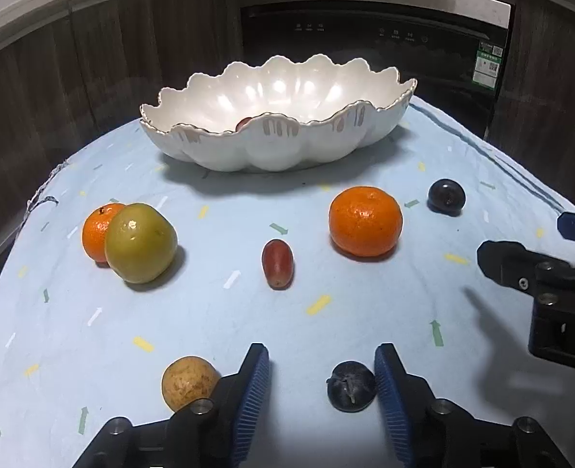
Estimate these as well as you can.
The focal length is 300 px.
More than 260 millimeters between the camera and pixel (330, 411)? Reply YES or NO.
NO
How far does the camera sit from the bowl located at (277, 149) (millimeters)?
205 millimeters
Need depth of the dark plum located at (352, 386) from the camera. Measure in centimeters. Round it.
11 centimeters
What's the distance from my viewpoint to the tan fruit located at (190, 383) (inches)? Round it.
4 inches
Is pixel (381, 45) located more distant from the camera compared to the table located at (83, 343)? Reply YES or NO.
YES
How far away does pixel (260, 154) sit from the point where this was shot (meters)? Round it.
0.21 meters
